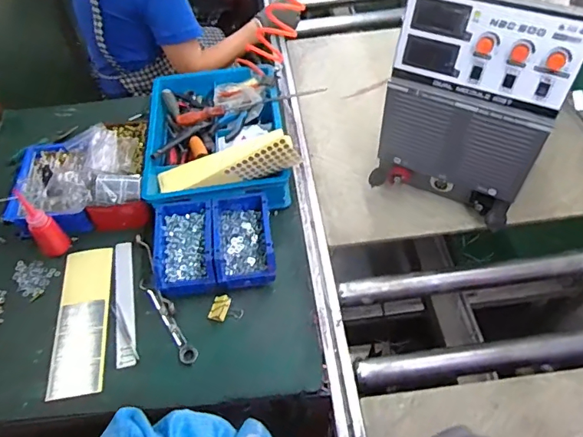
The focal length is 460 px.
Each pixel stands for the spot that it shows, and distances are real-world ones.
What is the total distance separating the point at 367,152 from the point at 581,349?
543 mm

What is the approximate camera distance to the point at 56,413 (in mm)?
701

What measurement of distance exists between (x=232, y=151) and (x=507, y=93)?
51.3cm

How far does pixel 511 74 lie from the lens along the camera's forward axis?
0.696m

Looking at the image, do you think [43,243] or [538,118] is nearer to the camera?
[538,118]

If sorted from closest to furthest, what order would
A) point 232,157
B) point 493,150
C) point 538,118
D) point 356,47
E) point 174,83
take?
point 538,118 → point 493,150 → point 232,157 → point 174,83 → point 356,47

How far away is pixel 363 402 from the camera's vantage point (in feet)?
2.343

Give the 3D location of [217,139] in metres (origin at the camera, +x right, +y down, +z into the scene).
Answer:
(-0.155, -0.165, 0.962)

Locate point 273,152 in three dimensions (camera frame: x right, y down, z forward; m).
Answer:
(-0.032, -0.117, 0.812)

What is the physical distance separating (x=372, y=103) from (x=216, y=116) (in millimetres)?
381

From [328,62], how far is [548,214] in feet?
2.190

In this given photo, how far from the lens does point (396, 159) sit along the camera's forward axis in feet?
2.987

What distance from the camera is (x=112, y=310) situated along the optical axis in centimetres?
79.6

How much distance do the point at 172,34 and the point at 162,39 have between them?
32 mm

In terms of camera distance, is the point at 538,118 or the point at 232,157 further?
the point at 232,157

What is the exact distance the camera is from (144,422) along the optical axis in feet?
1.284

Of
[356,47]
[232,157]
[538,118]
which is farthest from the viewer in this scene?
[356,47]

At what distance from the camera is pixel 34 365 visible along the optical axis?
0.730m

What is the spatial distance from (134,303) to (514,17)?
742mm

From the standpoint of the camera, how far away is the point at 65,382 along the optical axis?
2.385 feet

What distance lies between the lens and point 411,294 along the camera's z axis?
0.864 meters

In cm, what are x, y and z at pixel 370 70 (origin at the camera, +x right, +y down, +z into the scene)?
(20.9, -39.5, 123.1)
